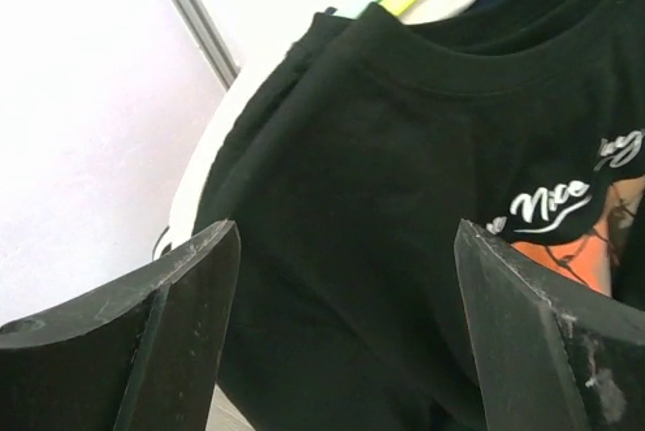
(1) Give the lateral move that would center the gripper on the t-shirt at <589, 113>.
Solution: right by 131mm
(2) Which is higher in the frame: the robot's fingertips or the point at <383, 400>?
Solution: the robot's fingertips
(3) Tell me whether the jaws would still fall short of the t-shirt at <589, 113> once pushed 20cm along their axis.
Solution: no
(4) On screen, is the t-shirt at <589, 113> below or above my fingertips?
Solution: above
